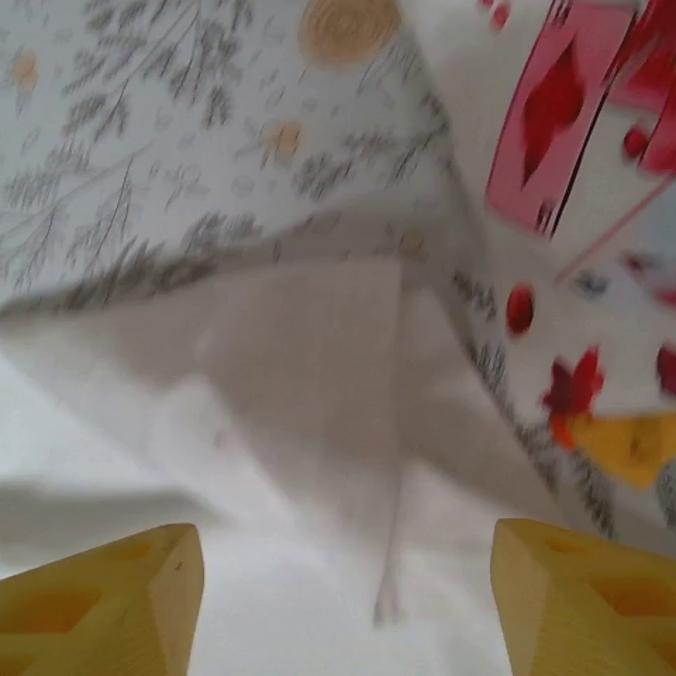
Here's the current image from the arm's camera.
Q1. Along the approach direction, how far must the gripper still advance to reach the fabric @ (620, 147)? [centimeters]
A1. Still 5.5 cm.

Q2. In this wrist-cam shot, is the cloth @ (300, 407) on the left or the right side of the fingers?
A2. Easy: left.

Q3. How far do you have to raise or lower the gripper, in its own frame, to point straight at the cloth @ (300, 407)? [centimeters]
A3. You'd move 2.1 cm down.

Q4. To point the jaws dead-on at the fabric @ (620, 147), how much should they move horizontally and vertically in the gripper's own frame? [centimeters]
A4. It's 6.0 cm right and 5.9 cm up.

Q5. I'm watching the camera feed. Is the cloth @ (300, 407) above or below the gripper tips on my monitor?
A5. In the camera image, the cloth @ (300, 407) is above the gripper tips.

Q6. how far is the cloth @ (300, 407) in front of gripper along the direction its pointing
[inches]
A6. I'd say 3.1 in.

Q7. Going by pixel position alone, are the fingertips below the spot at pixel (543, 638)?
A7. No.

